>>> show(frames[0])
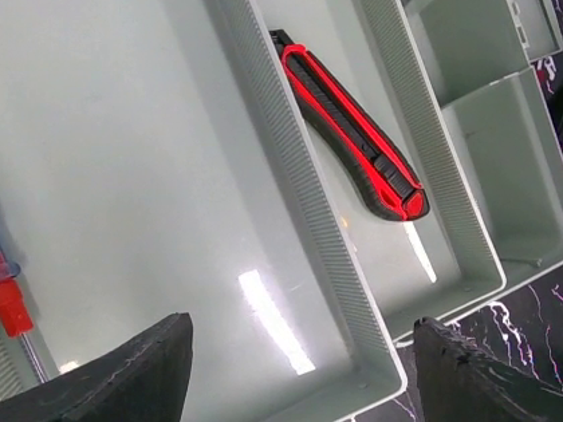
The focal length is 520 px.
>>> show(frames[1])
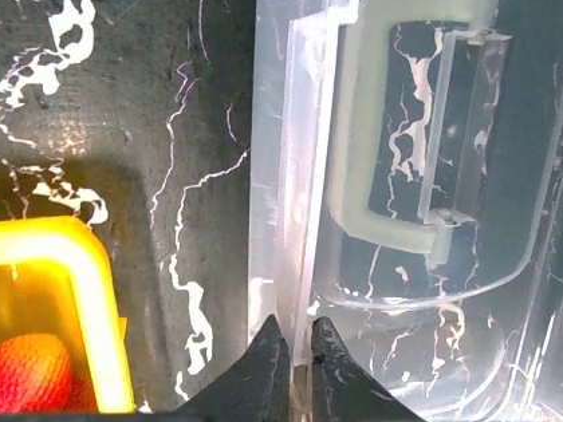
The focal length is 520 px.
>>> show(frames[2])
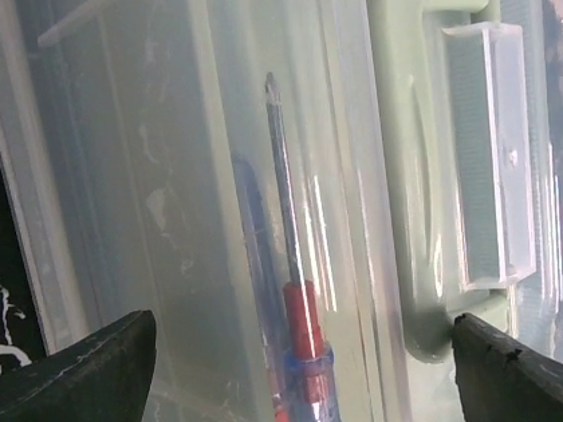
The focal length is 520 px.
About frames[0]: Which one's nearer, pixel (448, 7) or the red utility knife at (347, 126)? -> The red utility knife at (347, 126).
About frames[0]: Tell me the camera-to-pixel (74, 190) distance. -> Approximately 0.255m.
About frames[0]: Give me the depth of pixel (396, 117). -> Approximately 0.378m.
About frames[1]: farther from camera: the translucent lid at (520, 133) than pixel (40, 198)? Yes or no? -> Yes.
